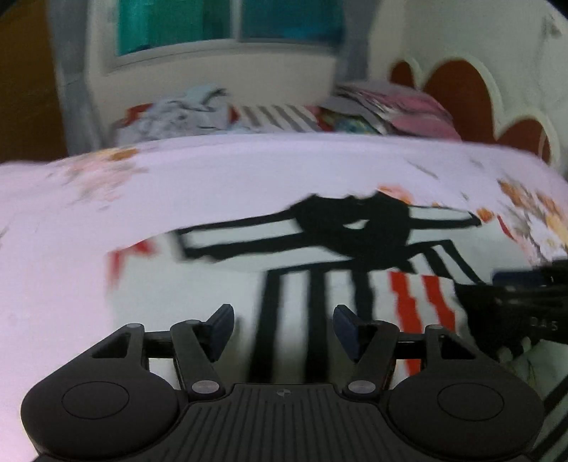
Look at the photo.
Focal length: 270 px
Tell me the distance from the camera to the spot at pixel (273, 241). Roughly is fine. Don't use digits.
twenty-six centimetres
Tell me the distance from the camera to the spot at pixel (248, 188). Roughly is fine. Don't use digits.
thirty-three centimetres
Tell me the distance from the camera to the spot at pixel (166, 44). Roughly is fine. Don't use digits.
one hundred twenty-nine centimetres
